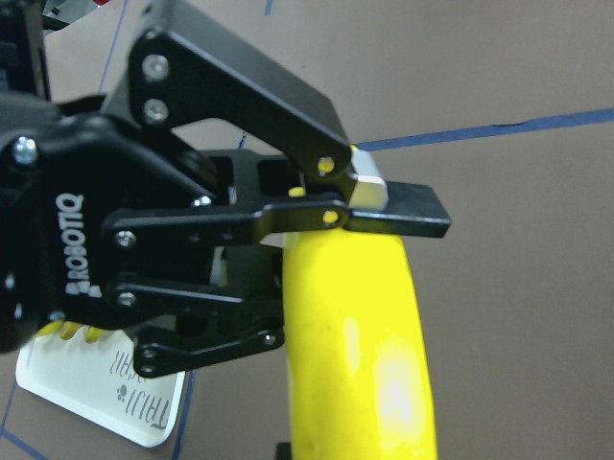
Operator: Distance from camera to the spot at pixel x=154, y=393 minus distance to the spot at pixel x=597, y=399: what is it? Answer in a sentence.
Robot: The depth offset of the spot at pixel x=154, y=393 relative to the spot at pixel x=597, y=399 is 22.9 cm.
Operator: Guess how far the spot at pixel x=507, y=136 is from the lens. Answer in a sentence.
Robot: The spot at pixel x=507, y=136 is at a depth of 34.1 cm.
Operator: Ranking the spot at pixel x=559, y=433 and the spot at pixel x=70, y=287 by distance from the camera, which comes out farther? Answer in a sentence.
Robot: Between the spot at pixel x=559, y=433 and the spot at pixel x=70, y=287, the one lying at greater depth is the spot at pixel x=559, y=433.
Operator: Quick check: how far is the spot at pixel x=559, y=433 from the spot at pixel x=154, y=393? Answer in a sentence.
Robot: Measured point to point, the spot at pixel x=559, y=433 and the spot at pixel x=154, y=393 are 39.8 cm apart.
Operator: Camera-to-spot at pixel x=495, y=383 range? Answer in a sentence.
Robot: From where the picture was taken, the spot at pixel x=495, y=383 is about 30.0 cm away.
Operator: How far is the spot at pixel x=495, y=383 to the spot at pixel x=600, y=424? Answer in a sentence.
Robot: The spot at pixel x=600, y=424 lies at a distance from the spot at pixel x=495, y=383 of about 6.1 cm.
